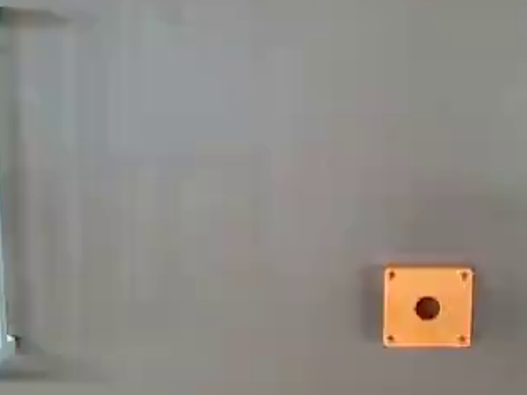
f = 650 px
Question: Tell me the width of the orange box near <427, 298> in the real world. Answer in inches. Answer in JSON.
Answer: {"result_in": 3.1}

